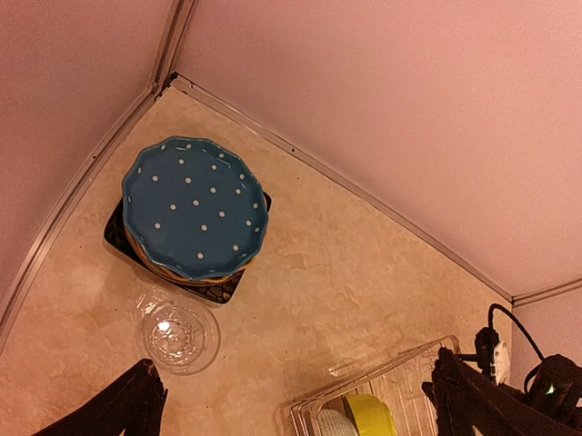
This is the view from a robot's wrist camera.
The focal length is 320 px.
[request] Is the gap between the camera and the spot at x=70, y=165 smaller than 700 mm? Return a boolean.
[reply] true
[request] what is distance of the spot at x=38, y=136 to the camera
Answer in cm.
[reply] 26.8 cm
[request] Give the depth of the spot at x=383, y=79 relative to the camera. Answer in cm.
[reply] 45.6 cm
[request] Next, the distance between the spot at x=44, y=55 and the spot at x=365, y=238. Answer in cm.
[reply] 57.6 cm
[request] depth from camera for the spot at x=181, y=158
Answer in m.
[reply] 0.412 m
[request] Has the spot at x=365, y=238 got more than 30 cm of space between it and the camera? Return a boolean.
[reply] true
